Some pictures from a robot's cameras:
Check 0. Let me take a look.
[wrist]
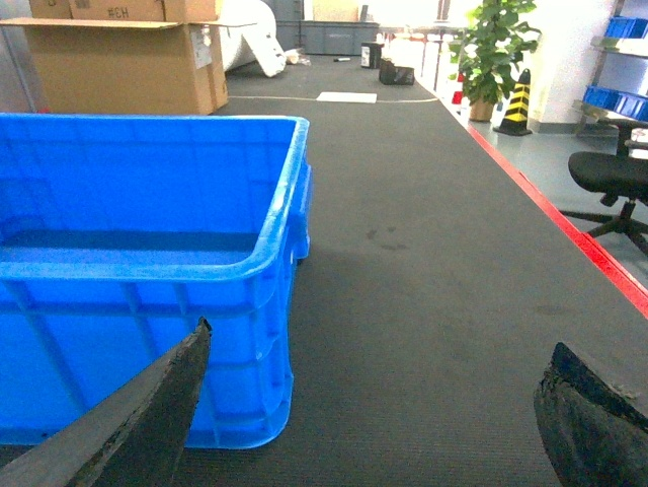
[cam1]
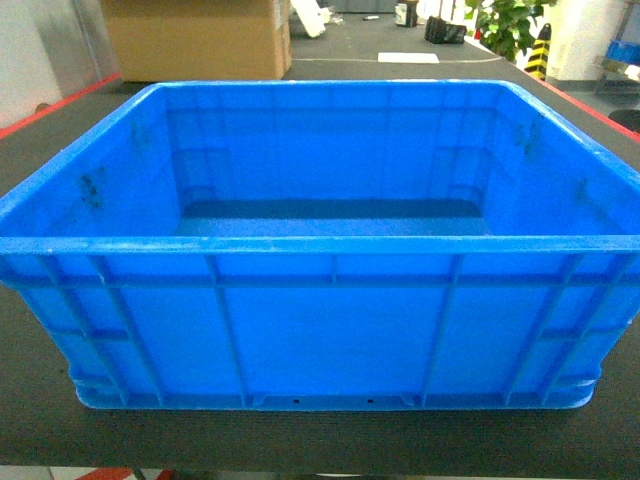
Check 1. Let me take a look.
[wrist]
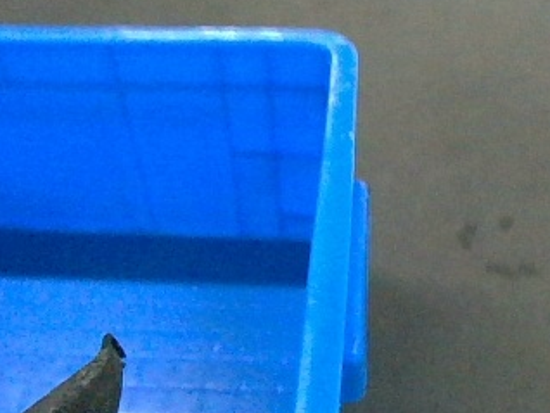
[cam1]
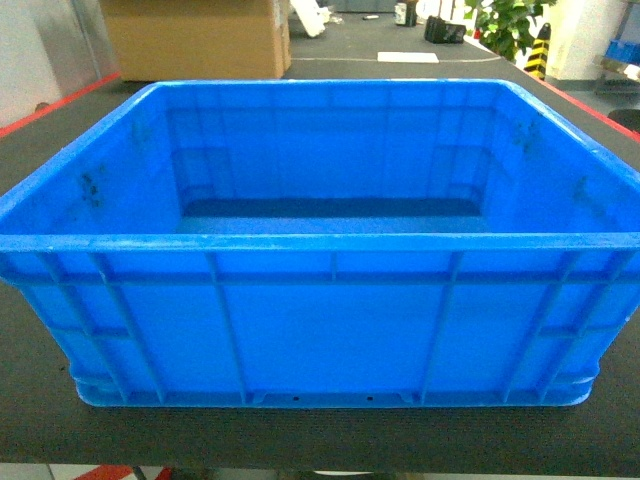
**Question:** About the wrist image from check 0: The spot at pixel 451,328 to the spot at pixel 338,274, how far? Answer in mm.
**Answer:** 152

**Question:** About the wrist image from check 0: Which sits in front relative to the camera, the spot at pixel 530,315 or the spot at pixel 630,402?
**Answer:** spot at pixel 630,402

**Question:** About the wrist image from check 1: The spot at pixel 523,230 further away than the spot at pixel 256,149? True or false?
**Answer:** True

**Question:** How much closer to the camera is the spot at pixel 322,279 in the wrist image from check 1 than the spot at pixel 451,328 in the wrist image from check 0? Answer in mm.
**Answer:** 168

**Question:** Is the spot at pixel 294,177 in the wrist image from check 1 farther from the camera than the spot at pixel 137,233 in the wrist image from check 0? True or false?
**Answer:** False

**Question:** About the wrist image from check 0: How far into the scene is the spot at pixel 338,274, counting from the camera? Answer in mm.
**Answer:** 509

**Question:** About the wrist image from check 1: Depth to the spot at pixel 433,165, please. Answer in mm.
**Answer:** 585

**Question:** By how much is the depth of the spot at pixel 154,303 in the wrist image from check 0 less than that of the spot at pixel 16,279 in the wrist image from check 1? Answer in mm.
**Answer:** 252

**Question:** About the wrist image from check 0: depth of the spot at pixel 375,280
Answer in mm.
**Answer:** 500

